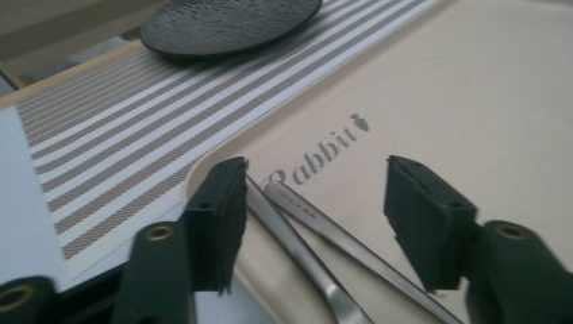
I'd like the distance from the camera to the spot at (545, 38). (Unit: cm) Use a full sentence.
The image puts the spot at (545, 38) at a depth of 24.2 cm.

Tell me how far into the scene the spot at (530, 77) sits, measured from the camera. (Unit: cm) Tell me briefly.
The spot at (530, 77) is at a depth of 21.1 cm.

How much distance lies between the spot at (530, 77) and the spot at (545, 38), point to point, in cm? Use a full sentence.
The direct distance between the spot at (530, 77) and the spot at (545, 38) works out to 6.4 cm.

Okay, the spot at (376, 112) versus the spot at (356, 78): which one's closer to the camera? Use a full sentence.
Of the spot at (376, 112) and the spot at (356, 78), the lower depth value goes to the spot at (376, 112).

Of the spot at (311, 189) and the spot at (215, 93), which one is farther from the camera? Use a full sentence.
Checking the spot at (215, 93) against the spot at (311, 189), the farther from the camera turns out to be the spot at (215, 93).

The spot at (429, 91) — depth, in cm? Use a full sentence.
The spot at (429, 91) lies at roughly 21.6 cm from the camera.

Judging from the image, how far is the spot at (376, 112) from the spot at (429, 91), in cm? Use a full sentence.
The distance separating the spot at (376, 112) and the spot at (429, 91) is roughly 4.6 cm.

